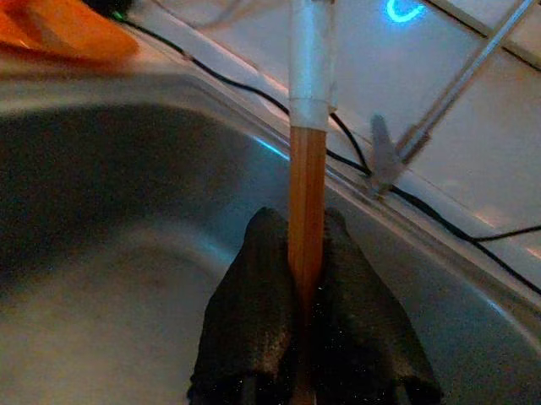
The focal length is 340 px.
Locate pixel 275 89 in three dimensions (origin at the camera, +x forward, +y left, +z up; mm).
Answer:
(443, -9, 142)

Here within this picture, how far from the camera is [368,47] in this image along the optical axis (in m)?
0.393

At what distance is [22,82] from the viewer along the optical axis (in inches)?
8.62

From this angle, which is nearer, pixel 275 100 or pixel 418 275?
pixel 418 275

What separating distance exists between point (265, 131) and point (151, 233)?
0.176 metres

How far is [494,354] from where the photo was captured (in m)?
0.328

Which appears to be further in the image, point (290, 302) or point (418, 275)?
point (418, 275)

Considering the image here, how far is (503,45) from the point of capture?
0.337 metres

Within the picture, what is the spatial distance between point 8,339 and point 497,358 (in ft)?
1.413

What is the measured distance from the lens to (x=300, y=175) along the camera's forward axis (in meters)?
0.070

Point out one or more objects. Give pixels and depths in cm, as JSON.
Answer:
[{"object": "chopstick", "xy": [308, 153], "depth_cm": 7.1}]

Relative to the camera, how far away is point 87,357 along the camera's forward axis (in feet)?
0.916

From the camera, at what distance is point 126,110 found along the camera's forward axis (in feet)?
0.926

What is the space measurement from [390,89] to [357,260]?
0.382 m

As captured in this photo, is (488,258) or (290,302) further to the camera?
(488,258)

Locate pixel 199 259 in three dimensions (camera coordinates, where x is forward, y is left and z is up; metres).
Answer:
(0.408, 0.085, -0.075)

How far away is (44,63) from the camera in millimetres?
251

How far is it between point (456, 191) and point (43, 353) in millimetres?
460
